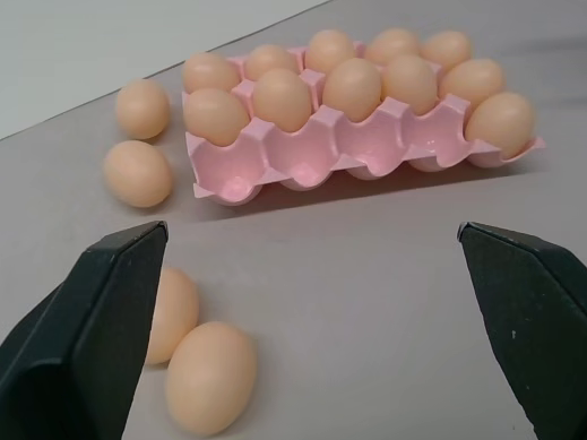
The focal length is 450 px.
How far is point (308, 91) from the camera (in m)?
0.292
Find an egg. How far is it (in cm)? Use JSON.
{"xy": [212, 368], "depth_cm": 18.1}
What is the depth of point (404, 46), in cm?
32.1
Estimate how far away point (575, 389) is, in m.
0.066
